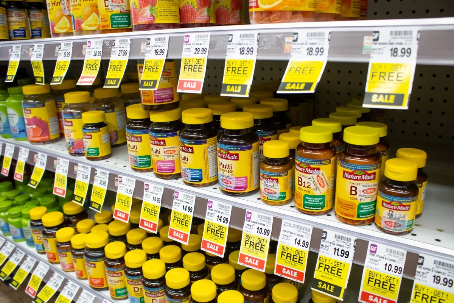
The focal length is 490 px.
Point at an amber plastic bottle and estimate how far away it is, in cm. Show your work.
Location: (358, 176)
Opposite edges: (353, 224), (361, 126)
Span in pixels = √((361 − 353)² + (224 − 126)²) = 98 px
Actual span ≈ 12.2 cm
Distance from the camera = focal length × actual span ÷ span in pixels = 490 × 12.2 ÷ 98 = 61.0 cm
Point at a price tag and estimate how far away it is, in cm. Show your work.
Location: (392, 68)
Opposite edges: (383, 107), (401, 28)
Span in pixels = √((401 − 383)² + (107 − 28)²) = 81 px
Actual span ≈ 8.8 cm
Distance from the camera = focal length × actual span ÷ span in pixels = 490 × 8.8 ÷ 81 = 53.2 cm
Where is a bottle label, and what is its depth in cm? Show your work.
Location: (356, 190)
Opposite edges: (354, 219), (358, 164)
Span in pixels = √((358 − 354)² + (219 − 164)²) = 55 px
Actual span ≈ 6.8 cm
Distance from the camera = focal length × actual span ÷ span in pixels = 490 × 6.8 ÷ 55 = 60.6 cm
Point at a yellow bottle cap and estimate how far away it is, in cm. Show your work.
Location: (361, 136)
Opposite edges: (343, 134), (379, 137)
Span in pixels = √((379 − 343)² + (137 − 134)²) = 36 px
Actual span ≈ 4.4 cm
Distance from the camera = focal length × actual span ÷ span in pixels = 490 × 4.4 ÷ 36 = 59.9 cm
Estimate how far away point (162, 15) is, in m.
0.720
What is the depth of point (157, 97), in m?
0.791
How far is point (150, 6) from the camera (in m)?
0.721
